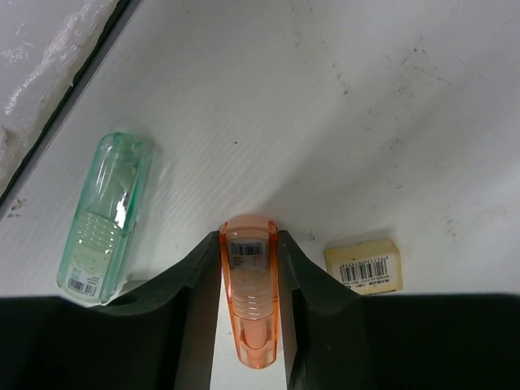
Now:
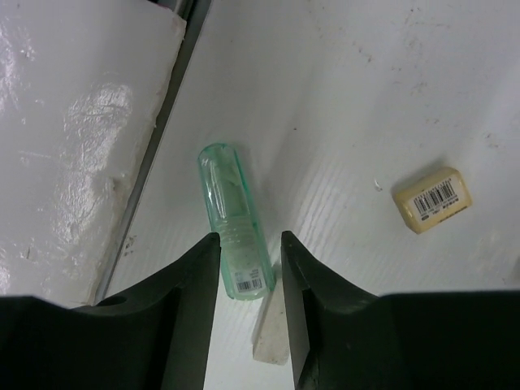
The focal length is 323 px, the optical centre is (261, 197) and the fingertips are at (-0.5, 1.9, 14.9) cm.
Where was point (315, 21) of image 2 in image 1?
[296, 23]
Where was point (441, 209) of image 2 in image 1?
[367, 284]
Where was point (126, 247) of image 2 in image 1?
[12, 208]
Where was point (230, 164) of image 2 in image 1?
[133, 166]
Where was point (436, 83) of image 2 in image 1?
[414, 145]
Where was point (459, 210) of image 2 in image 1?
[386, 291]
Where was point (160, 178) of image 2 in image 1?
[64, 146]
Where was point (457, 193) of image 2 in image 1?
[389, 274]
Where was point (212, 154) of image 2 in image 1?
[119, 146]
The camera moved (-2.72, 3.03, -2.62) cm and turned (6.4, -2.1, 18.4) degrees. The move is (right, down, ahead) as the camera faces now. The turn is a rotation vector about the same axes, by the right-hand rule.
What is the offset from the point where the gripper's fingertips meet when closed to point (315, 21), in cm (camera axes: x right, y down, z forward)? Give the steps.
In image 1: (296, 23)
Lens distortion: small
With the camera's turn undone = (296, 23) rotated by (-6.4, 2.1, -18.4) degrees = (257, 63)
Disparity in x = 257 − 315 = -58 px
Pixels from centre = 257 − 261 = -4 px
Depth = (focal length × move right − pixels from centre × move ahead) / disparity = (323 × (-2.72) − (-4) × (-2.62)) / (-58) = (-878.56 − 10.48) / (-58) = -889.04 / (-58) = 15.3 cm
Right of the camera = (x − centre x) × depth / focal length = (315 − 261) × 15.3 / 323 = 2.6 cm
Down from the camera = (y − centre y) × depth / focal length = (21 − 197) × 15.3 / 323 = -8.3 cm
Offset = (right, down, depth) − fingertips = (2.6, -8.3, 15.3) − (-0.5, 1.9, 14.9) = (3.1, -10.2, 0.4) cm
If I closed now, would that point be between the fingertips? no
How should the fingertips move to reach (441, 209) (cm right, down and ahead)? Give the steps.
In image 1: (367, 284)
Lens distortion: small
With the camera's turn undone = (367, 284) rotated by (-6.4, 2.1, -18.4) degrees = (413, 283)
Disparity in y = 283 − 209 = 74 px
Pixels from centre = 283 − 197 = 86 px
Depth = (focal length × move down − pixels from centre × move ahead) / disparity = (323 × 3.03 − 86 × (-2.62)) / 74 = (978.69 − (-225.32)) / 74 = 1204.01 / 74 = 16.3 cm
Right of the camera = (x − centre x) × depth / focal length = (441 − 261) × 16.3 / 323 = 9.1 cm
Down from the camera = (y − centre y) × depth / focal length = (209 − 197) × 16.3 / 323 = 0.6 cm
Offset = (right, down, depth) − fingertips = (9.1, 0.6, 16.3) − (-0.5, 1.9, 14.9) = (9.6, -1.3, 1.4) cm
If I closed now, would that point be between the fingertips? no
